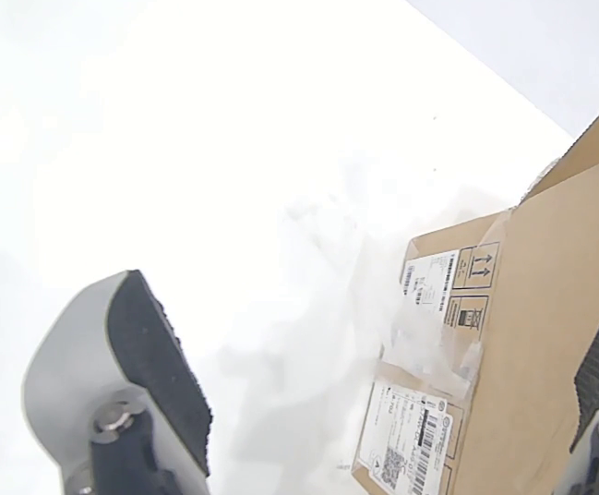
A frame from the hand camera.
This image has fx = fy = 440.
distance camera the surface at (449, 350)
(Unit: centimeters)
29.7 cm

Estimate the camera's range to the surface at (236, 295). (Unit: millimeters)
394 mm

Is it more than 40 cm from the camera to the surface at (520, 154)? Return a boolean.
true

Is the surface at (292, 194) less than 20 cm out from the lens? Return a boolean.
false

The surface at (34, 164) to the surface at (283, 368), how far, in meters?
0.252 m

